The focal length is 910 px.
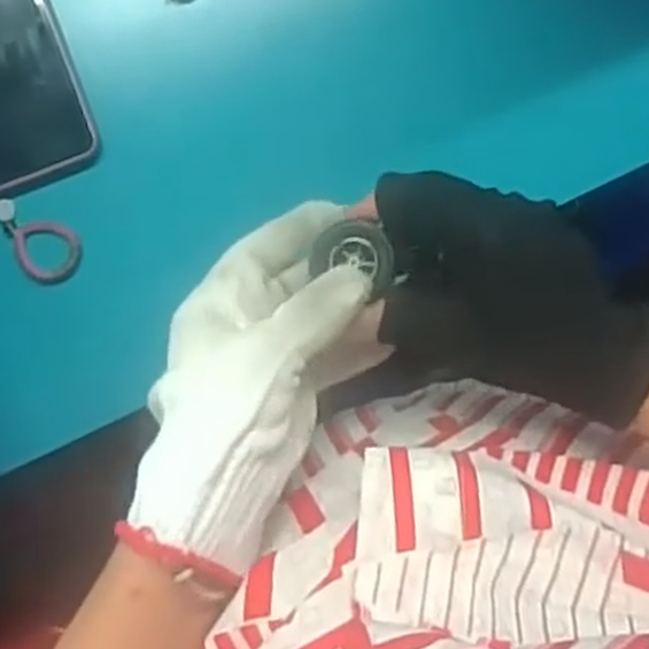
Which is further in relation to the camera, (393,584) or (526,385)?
(526,385)

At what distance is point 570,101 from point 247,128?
216mm

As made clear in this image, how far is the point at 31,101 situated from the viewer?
1.761 ft

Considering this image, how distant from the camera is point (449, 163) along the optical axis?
2.008 feet

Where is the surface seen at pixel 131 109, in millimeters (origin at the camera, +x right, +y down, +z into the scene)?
(-122, -135, 559)

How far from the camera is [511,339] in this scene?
1.284 ft

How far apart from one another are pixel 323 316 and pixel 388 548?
0.302ft

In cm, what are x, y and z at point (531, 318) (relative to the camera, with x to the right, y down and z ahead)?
(8.6, -0.4, 38.8)

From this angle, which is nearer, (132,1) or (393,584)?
(393,584)

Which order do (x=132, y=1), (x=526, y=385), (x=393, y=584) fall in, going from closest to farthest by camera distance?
1. (x=393, y=584)
2. (x=526, y=385)
3. (x=132, y=1)

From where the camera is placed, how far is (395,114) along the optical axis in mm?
604

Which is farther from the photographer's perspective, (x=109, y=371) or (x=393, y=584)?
(x=109, y=371)

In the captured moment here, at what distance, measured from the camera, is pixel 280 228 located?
1.369ft

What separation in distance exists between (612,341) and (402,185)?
108 mm

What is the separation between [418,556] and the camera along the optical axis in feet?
1.169

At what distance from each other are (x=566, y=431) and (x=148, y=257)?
0.963 feet

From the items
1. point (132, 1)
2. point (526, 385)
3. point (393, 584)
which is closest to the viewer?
point (393, 584)

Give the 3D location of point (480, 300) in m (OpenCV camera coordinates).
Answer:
(0.066, -0.012, 0.394)

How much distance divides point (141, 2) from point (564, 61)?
280 mm

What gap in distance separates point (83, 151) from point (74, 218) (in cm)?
4.4

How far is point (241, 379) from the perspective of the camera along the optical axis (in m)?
0.370

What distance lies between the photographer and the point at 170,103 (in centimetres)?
56.8

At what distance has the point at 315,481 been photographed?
422 mm
